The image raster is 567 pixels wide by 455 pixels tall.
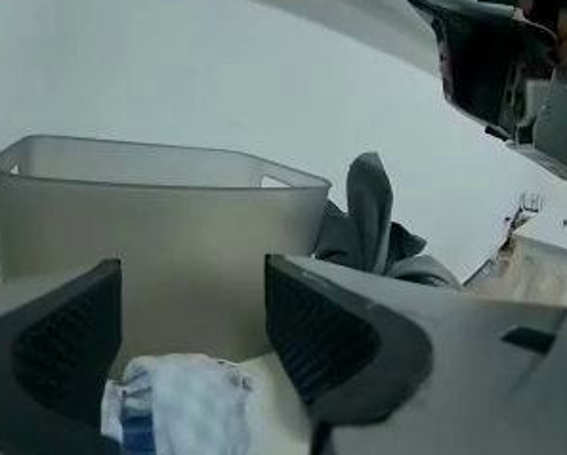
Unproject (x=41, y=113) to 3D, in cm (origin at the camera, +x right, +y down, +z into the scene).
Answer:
(-38.5, -16.0, 33.0)

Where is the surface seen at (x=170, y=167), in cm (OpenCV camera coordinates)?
(-17.7, -9.0, 43.2)

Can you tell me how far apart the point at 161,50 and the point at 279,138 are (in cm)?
34.1

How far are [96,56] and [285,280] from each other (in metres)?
0.488

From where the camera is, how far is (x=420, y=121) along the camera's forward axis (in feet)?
3.577

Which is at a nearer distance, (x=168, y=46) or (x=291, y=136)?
(x=168, y=46)

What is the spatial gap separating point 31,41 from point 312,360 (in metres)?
0.533

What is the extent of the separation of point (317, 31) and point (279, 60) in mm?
155

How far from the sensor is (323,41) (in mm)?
651

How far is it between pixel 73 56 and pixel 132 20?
127mm

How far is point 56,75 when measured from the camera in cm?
31.9

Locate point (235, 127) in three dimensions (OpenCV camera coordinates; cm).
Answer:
(-9.4, -20.6, 57.8)

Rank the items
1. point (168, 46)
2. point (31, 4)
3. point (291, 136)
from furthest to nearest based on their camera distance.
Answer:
point (291, 136) → point (168, 46) → point (31, 4)

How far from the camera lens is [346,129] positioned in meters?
0.807

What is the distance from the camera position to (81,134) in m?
0.388

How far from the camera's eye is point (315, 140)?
74.3cm

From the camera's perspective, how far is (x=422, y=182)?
1.243 metres

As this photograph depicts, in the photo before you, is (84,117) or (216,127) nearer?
(84,117)

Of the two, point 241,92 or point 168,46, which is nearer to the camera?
point 168,46

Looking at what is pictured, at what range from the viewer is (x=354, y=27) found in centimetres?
70.7

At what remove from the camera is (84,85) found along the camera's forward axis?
1.170 ft

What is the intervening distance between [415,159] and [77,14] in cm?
119.6

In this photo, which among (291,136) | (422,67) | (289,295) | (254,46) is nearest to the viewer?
(289,295)
